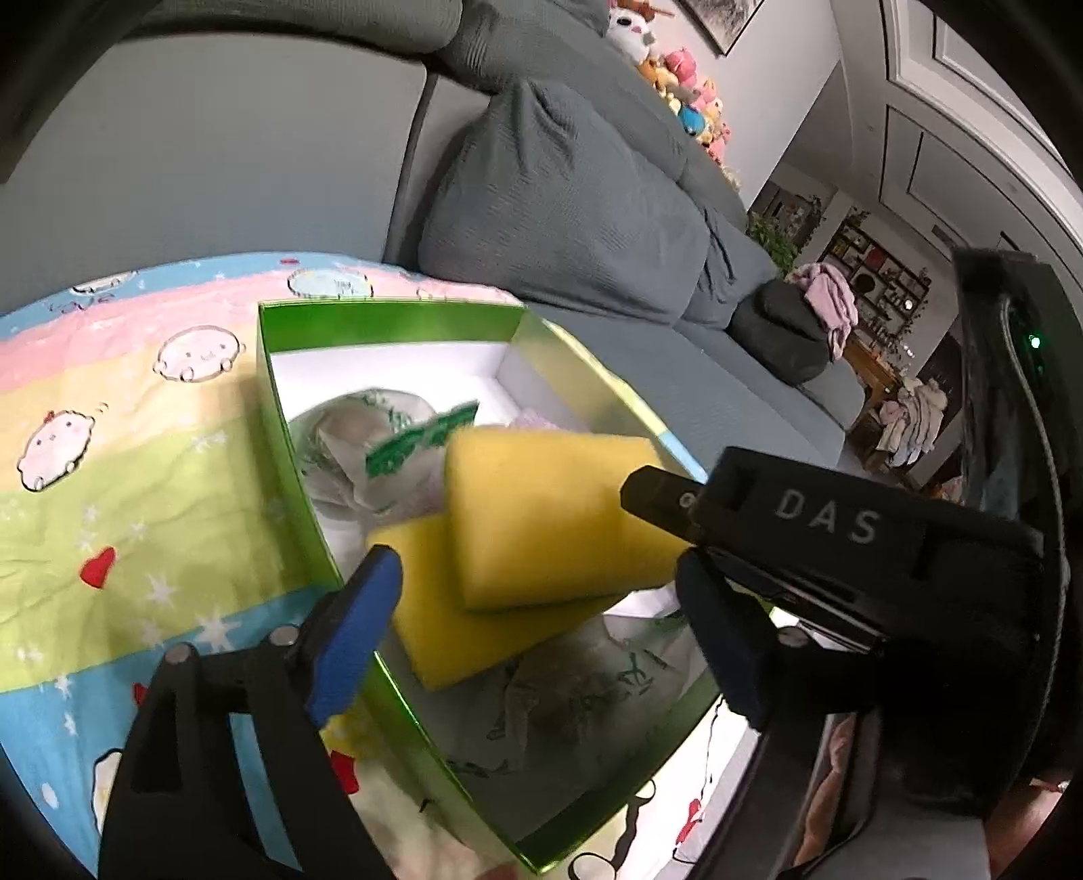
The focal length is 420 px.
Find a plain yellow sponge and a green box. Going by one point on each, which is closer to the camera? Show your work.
Plain yellow sponge: pixel (543, 530), depth ≈ 13.9 cm
Green box: pixel (332, 322), depth ≈ 21.6 cm
Depths: 13.9 < 21.6
Closer: plain yellow sponge
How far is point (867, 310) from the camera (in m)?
2.837
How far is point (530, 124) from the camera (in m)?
0.405
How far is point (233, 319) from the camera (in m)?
0.269
